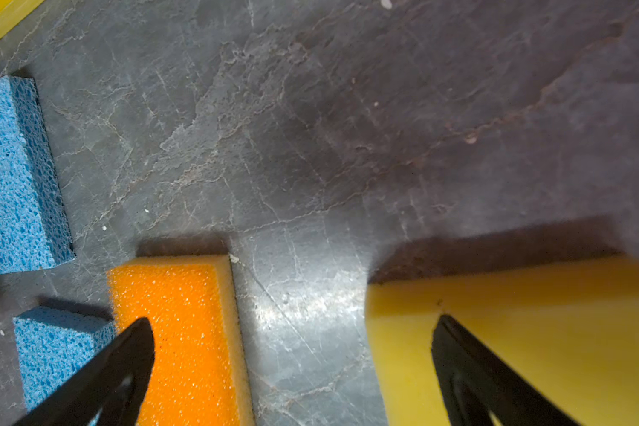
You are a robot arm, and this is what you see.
1. need to line up on the yellow sponge at (x=540, y=322), how much each way
I need it in meters. Roughly is fine.
0.08 right, 0.01 up
2. my fingertips and the orange sponge at (x=181, y=322): how far apart (meters)? Roughly is fine.
0.08
